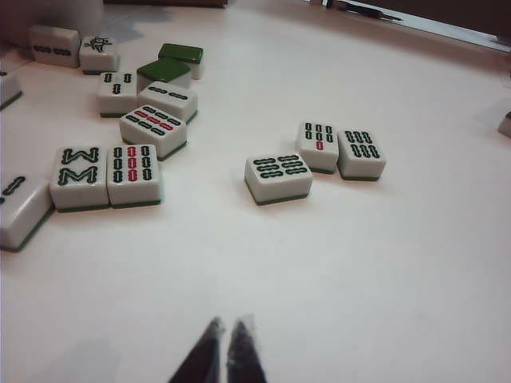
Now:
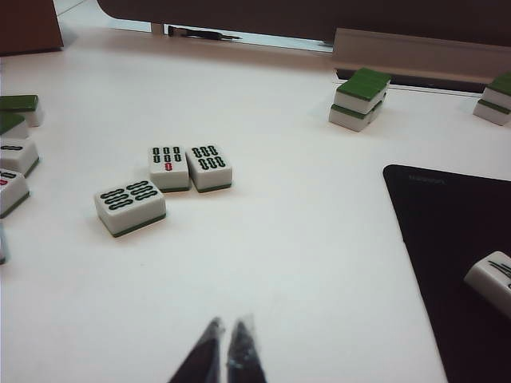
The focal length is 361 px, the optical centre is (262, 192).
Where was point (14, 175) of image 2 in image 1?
[179, 123]
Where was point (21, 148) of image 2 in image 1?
[186, 97]
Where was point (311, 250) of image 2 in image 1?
[466, 277]
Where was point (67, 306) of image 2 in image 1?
[210, 262]
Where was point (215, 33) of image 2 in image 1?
[376, 10]
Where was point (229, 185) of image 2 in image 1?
[377, 178]
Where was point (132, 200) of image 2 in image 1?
[283, 173]
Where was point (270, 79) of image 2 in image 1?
[431, 70]
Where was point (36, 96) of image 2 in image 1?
[201, 50]
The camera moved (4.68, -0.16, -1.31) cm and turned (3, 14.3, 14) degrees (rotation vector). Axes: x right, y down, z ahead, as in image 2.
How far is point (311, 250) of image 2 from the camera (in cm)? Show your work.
Same point in image 1: (466, 277)
Lens distortion: small
Corrected for the turn = (466, 277) rotated by (-3, -14.3, -14) degrees = (377, 250)
Shift in x = 377 - 311 = 66 px
Pixels from centre = 377 - 262 = 115 px
Depth = (focal length * move right - pixels from centre * move ahead) / shift = (361 * 4.68 - 115 * (-1.31)) / 66 = (1689.48 - (-150.65)) / 66 = 1840.13 / 66 = 27.9 cm
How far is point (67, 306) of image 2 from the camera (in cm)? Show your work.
Same point in image 1: (210, 262)
Lens distortion: small
Corrected for the turn = (210, 262) rotated by (-3, -14.3, -14) degrees = (135, 310)
Shift in x = 135 - 67 = 68 px
Pixels from centre = 135 - 262 = -127 px
Depth = (focal length * move right - pixels from centre * move ahead) / shift = (361 * 4.68 - (-127) * (-1.31)) / 68 = (1689.48 - 166.37) / 68 = 1523.11 / 68 = 22.4 cm
